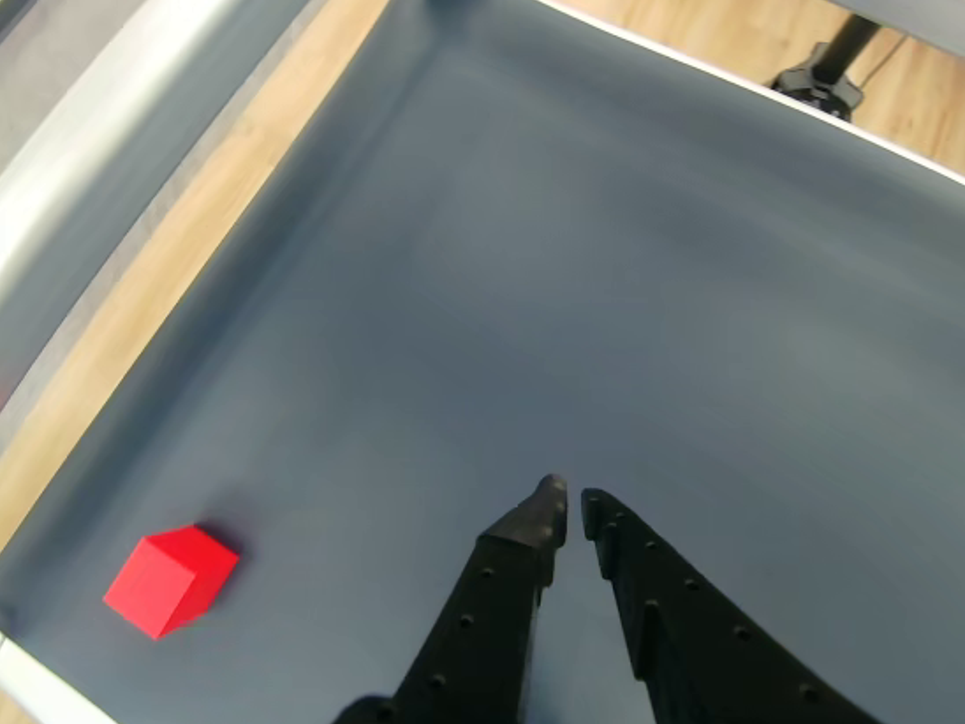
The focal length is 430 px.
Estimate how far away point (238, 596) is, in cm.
20.7
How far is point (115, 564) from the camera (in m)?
0.211
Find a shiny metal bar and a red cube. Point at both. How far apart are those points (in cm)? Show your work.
Shiny metal bar: at (46, 226), depth ≈ 14.9 cm
Red cube: at (175, 573), depth ≈ 18.1 cm
Gap across the image ≈ 13.8 cm
Depth gap = 18.1 - 14.9 = 3.2 cm
Total distance = √(gap across the image² + depth gap²) = √(13.8² + 3.2²) = 14.2 cm
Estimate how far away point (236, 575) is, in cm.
20.9
